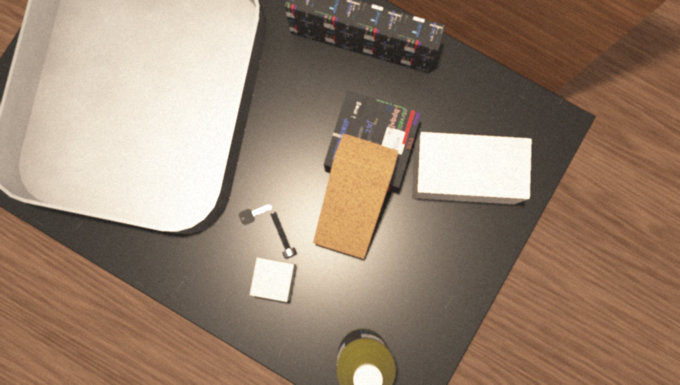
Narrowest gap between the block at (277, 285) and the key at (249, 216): 51 millimetres
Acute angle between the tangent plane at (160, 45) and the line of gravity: 90°
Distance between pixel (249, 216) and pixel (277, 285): 115 millimetres
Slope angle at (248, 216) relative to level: 1°
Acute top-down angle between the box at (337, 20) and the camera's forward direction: 69°
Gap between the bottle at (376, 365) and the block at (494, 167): 191 millimetres
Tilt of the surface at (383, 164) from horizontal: 43°
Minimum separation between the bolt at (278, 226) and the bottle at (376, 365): 130 millimetres
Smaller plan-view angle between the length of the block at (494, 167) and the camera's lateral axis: 4°
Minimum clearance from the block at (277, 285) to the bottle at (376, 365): 90 millimetres
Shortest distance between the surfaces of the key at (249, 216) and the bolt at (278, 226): 7 millimetres
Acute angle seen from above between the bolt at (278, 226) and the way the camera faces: 18°
